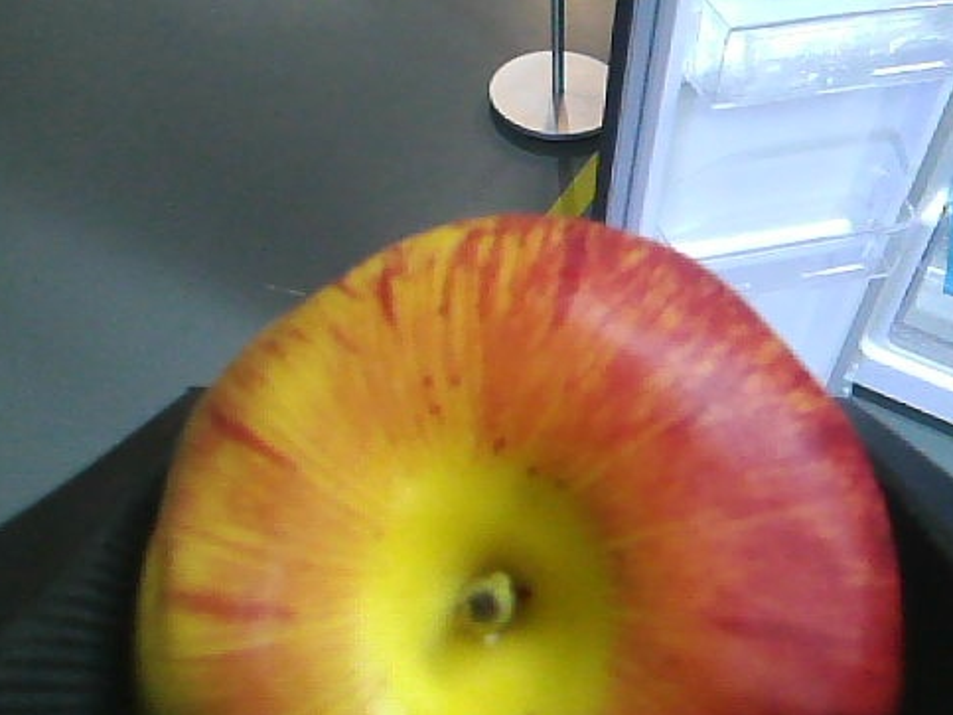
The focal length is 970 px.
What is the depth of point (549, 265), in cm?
9.4
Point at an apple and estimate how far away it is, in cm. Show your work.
Pixel: (519, 478)
Edge pixels: (172, 470), (869, 470)
Apparent size = 869 - 172 = 697 px
Physical size: about 6.3 cm
Depth = focal length * physical size / apparent size = 970 * 6.3 / 697 = 8.8 cm
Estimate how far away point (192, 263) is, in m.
1.634
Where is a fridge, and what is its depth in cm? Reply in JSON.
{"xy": [914, 72], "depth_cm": 88.9}
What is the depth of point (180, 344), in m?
1.508
